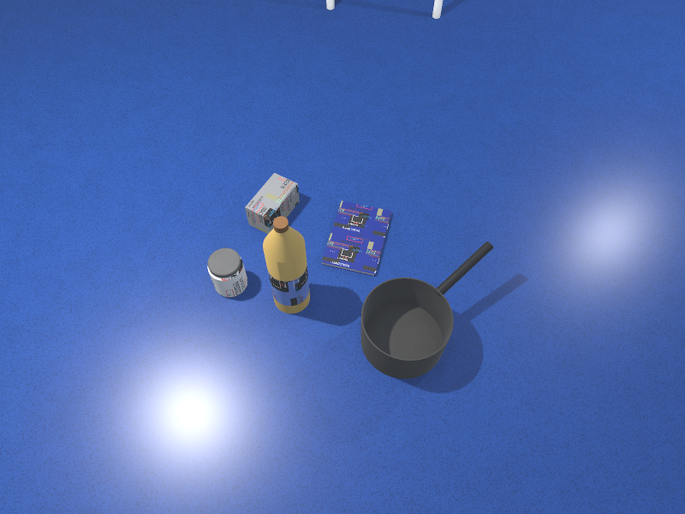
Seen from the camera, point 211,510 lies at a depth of 1.1 meters.
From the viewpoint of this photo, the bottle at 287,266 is 1.1 meters away.
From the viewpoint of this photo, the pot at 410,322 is 1.3 meters away.
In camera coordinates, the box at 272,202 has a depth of 1.4 meters.
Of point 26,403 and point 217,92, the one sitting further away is point 217,92.
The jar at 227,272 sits 1.3 meters from the camera.
